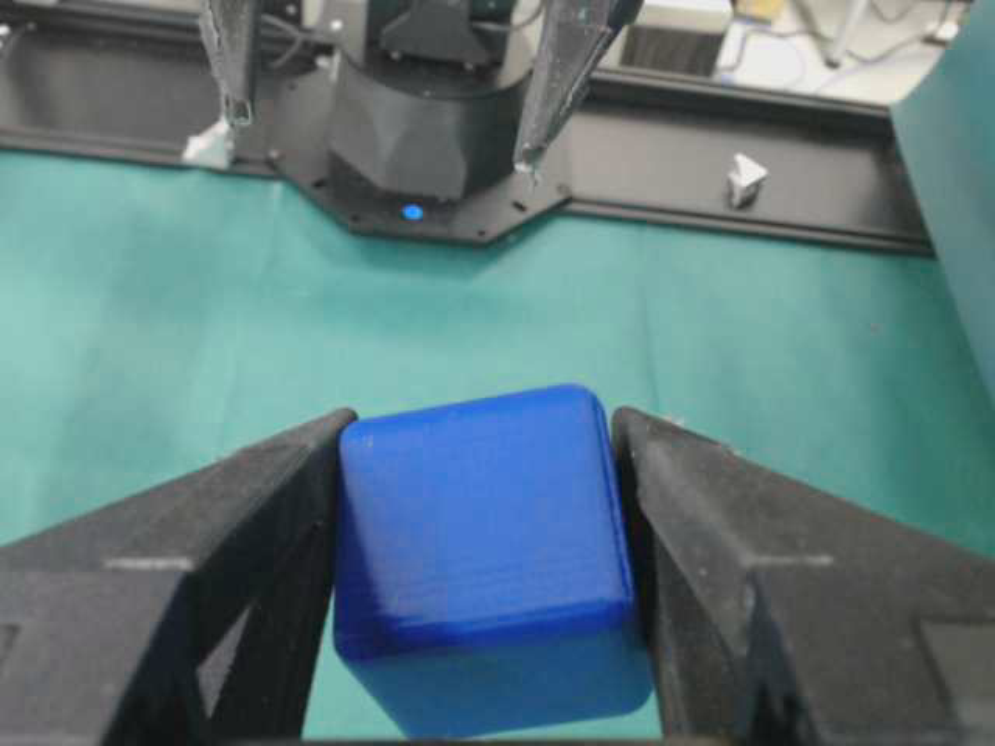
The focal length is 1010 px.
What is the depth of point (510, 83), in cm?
58.0
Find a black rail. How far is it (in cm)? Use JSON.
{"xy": [747, 210], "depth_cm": 66.9}
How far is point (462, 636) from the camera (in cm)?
11.9
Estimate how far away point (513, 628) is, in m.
0.12
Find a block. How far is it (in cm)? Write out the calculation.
Pixel: (484, 544)
Opposite edges: (334, 595), (625, 543)
Span in the image = sqrt((625 - 334)^2 + (595 - 543)^2) = 296 px
True span: about 3.6 cm
Depth = focal length * true span / span in the image = 1010 * 3.6 / 296 = 12.3 cm
